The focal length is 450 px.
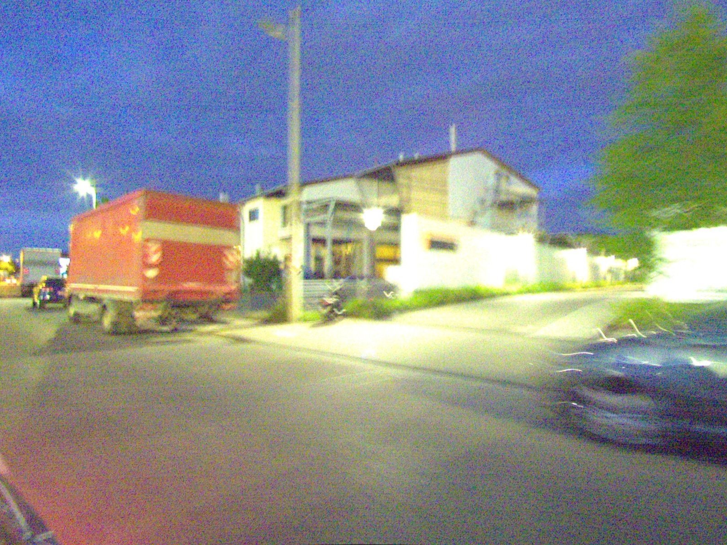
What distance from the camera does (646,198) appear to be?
1232cm

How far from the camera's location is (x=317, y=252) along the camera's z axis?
131 ft

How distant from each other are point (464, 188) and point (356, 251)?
1108 cm

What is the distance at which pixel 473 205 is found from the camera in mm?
40653

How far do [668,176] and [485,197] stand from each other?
29.2m

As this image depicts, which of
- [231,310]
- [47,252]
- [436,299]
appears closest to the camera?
[231,310]

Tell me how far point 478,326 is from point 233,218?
7443mm

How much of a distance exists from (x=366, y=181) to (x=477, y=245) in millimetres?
18284

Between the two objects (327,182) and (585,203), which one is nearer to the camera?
(585,203)

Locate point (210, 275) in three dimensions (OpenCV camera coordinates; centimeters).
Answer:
(-393, 8, 1167)

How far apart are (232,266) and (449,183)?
30.0 meters

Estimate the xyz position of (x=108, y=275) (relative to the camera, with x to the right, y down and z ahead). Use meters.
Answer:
(-6.85, 0.08, 12.26)

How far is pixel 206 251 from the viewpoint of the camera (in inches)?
457

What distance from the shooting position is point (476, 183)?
41.0 m

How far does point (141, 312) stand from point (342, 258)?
2962 cm

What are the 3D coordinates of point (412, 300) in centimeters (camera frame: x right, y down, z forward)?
(197, 109, 1803)

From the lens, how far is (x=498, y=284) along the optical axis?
26.3 meters

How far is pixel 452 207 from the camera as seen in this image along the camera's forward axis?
38990 mm

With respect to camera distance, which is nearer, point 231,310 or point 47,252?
point 231,310

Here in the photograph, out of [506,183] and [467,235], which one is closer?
[467,235]

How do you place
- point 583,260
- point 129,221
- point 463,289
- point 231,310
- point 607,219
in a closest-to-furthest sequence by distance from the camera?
point 129,221, point 231,310, point 607,219, point 463,289, point 583,260

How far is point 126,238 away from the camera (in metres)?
11.3

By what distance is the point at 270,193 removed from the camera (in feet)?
123
